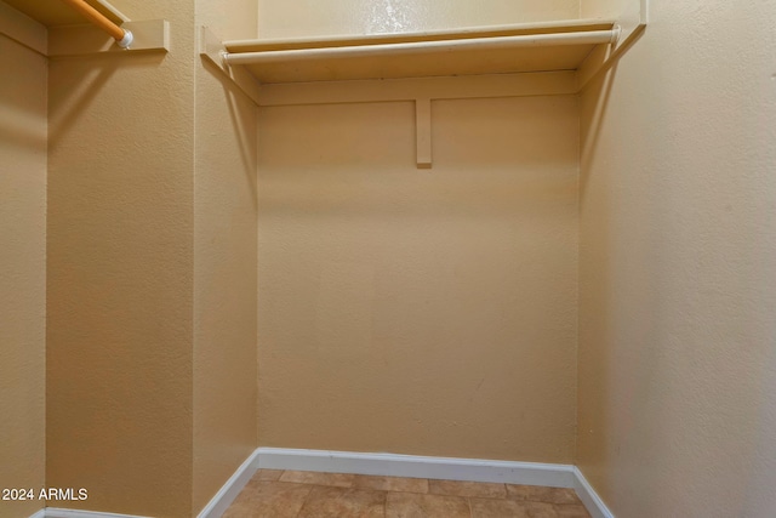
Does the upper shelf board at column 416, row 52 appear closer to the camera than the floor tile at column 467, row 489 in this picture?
yes
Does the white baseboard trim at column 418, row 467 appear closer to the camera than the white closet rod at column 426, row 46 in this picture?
no
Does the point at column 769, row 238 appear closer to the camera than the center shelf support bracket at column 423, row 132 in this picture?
yes
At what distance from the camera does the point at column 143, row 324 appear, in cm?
148.5 centimeters
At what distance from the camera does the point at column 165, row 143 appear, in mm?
1465 millimeters
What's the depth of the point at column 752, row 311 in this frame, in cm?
98.3 centimeters
